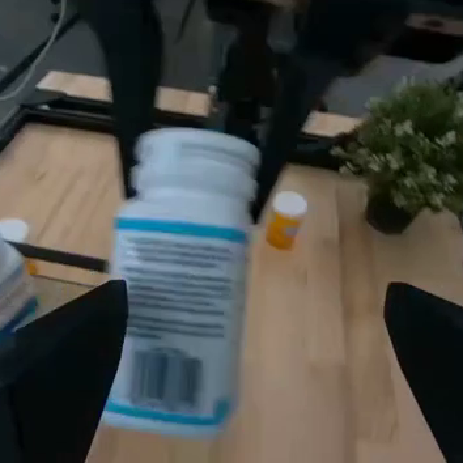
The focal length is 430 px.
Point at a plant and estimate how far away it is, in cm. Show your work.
Location: (423, 148)
Endpoints: (389, 197), (453, 89)
Apparent span = √((453 - 389)² + (197 - 89)²) = 126 px
Actual span ≈ 14.4 cm
Depth = focal length × actual span / apparent span = 430 × 14.4 / 126 = 49.1 cm
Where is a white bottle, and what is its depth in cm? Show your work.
Location: (185, 225)
Endpoints: (164, 431), (192, 129)
Apparent span = √((192 - 164)² + (431 - 129)²) = 303 px
Actual span ≈ 8.1 cm
Depth = focal length × actual span / apparent span = 430 × 8.1 / 303 = 11.5 cm
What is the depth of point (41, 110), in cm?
71.4
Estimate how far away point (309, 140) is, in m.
0.74
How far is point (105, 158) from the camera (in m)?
0.67
